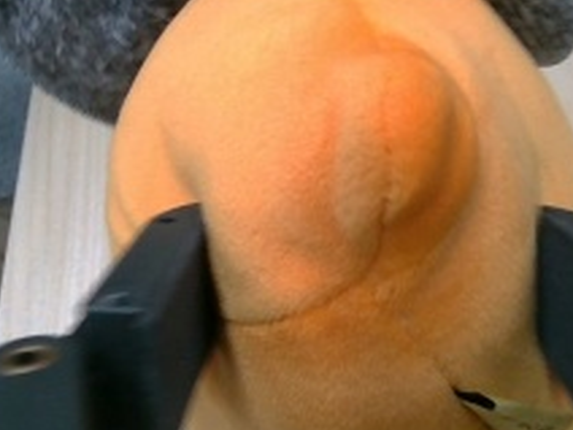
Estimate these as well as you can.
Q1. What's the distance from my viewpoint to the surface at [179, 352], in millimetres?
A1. 76

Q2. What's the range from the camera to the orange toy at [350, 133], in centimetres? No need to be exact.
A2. 8

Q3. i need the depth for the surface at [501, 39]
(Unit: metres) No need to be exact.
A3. 0.11

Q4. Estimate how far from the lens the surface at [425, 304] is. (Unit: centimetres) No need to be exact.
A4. 8

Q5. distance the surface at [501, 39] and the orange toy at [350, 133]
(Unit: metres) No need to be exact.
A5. 0.06

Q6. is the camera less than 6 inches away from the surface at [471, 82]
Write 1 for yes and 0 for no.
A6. 1

